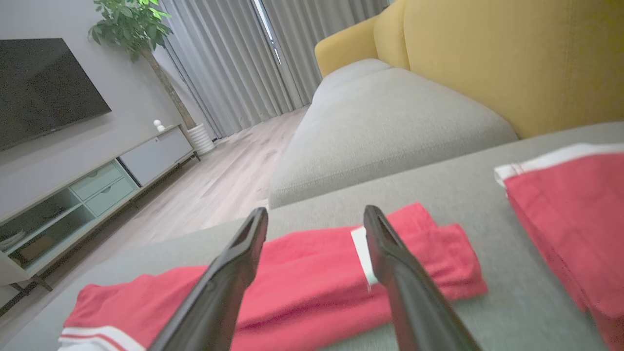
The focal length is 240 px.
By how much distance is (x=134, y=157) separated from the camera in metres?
2.125

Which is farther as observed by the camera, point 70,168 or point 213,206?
point 70,168

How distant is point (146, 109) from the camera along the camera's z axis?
2.761m

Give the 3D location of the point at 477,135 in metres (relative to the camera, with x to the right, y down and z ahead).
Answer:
(0.312, -0.112, 0.449)

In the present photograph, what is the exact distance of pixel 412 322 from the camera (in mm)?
61

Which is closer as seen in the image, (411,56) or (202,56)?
(411,56)

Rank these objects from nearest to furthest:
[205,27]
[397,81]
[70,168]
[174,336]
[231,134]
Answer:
[174,336] → [397,81] → [70,168] → [205,27] → [231,134]

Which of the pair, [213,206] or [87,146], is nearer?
[213,206]

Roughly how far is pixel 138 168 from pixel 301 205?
235.3cm

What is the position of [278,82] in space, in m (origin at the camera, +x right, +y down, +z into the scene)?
(-0.477, -1.589, 3.384)

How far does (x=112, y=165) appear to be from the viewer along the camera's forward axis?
1.930 m

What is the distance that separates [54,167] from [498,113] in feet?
9.000

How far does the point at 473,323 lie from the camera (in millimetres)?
150

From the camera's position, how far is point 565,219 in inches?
5.82

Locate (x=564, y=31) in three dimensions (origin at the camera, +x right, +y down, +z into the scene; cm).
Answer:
(37.4, -24.3, 32.8)

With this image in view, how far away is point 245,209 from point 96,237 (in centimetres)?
157.0

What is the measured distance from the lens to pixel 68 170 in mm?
1880

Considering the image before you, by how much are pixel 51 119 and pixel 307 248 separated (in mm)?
2616

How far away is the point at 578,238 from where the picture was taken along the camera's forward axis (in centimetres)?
13.6

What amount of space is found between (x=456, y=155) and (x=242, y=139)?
2992 mm

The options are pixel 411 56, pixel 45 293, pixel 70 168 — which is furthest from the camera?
pixel 70 168

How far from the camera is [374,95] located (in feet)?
2.704

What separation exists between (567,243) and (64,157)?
2.801m
